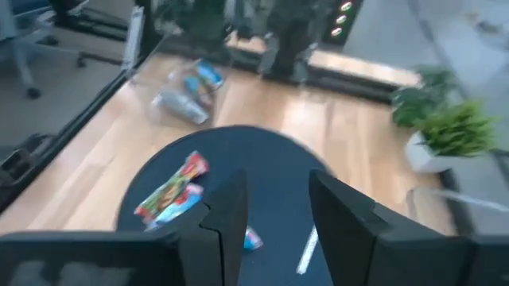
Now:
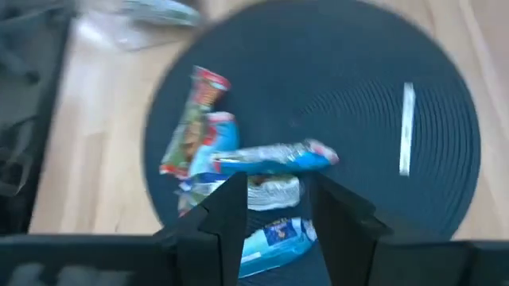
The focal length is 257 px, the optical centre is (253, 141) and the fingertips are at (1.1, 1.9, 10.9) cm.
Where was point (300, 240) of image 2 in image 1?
out of view
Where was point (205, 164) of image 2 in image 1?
[169, 216]
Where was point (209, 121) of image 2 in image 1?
[185, 189]
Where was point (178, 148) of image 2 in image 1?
[156, 199]
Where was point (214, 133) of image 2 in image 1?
[184, 198]
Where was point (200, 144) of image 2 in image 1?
[172, 202]
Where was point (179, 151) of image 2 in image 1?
[155, 201]
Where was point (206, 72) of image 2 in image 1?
[197, 157]
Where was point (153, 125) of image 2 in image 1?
[141, 179]
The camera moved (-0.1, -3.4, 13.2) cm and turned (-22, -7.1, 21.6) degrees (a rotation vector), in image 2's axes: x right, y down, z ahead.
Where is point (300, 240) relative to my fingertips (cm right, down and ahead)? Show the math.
Same point in image 1: out of view, so can't triangulate
Depth by eye ≈ 24.3 cm
Right of the camera = (x − centre x) × depth ÷ focal length = (300 − 253) × 24.3 ÷ 257 = 4.4 cm
Down from the camera = (y − centre y) × depth ÷ focal length = (240 − 141) × 24.3 ÷ 257 = 9.4 cm
From the fingertips = (right, down, depth) − fingertips = (4.4, 9.4, 24.3) − (1.1, 1.9, 10.9) = (3.3, 7.5, 13.4) cm
Between the fingers? no
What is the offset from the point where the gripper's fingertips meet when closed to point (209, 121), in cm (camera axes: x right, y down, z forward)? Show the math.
Same point in image 1: (185, 189)
Lens distortion: small
With the camera's turn undone = (185, 189) rotated by (22, 7.1, -21.6) degrees = (222, 107)
Disparity in y = 107 − 121 = -14 px
Pixels from centre = 107 − 141 = -34 px
Depth = (focal length × move down − pixels from centre × move ahead) ÷ disparity = (257 × (-3.4) − (-34) × 13.2) ÷ (-14) = (-873.8 − (-448.8)) ÷ (-14) = -425 ÷ (-14) = 30.4 cm
Right of the camera = (x − centre x) × depth ÷ focal length = (209 − 253) × 30.4 ÷ 257 = -5.2 cm
Down from the camera = (y − centre y) × depth ÷ focal length = (121 − 141) × 30.4 ÷ 257 = -2.4 cm
From the fingertips = (right, down, depth) − fingertips = (-5.2, -2.4, 30.4) − (1.1, 1.9, 10.9) = (-6.3, -4.3, 19.5) cm
Between the fingers? no
